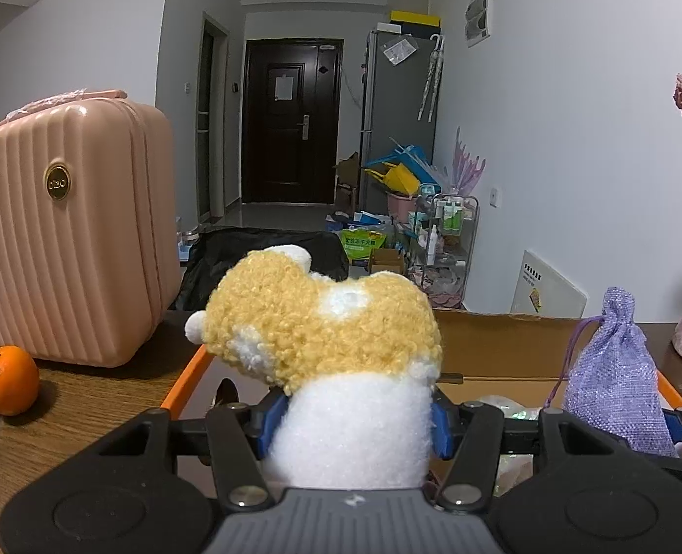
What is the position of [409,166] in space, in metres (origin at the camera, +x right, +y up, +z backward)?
(0.445, 0.733, -2.332)

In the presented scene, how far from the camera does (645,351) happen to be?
5.91 inches

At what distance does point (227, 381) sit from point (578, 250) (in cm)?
109.6

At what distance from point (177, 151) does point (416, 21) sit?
2148mm

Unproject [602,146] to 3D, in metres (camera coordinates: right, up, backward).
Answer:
(0.742, 0.391, -0.810)

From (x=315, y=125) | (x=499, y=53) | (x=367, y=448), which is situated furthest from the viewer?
(x=315, y=125)

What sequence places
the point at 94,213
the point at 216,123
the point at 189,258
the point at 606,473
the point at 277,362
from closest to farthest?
the point at 606,473
the point at 277,362
the point at 94,213
the point at 189,258
the point at 216,123

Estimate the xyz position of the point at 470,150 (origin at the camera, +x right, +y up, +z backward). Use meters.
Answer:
(0.723, 0.722, -1.896)

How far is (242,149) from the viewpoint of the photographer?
4.30m

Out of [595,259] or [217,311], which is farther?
[595,259]

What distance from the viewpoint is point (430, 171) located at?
2096 millimetres

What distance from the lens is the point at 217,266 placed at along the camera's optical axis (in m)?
1.09

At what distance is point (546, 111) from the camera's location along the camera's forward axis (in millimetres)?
1101

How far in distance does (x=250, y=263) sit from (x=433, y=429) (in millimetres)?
97

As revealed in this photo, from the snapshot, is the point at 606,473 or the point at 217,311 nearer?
the point at 606,473

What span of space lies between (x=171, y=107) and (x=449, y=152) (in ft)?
6.67

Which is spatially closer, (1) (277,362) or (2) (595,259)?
(1) (277,362)

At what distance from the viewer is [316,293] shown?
0.451ft

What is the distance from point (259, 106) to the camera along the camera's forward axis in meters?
4.10

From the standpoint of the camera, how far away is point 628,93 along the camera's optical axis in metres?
0.66

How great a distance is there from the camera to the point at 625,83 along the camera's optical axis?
659 millimetres

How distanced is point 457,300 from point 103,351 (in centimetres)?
190.6

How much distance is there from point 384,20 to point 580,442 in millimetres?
4699
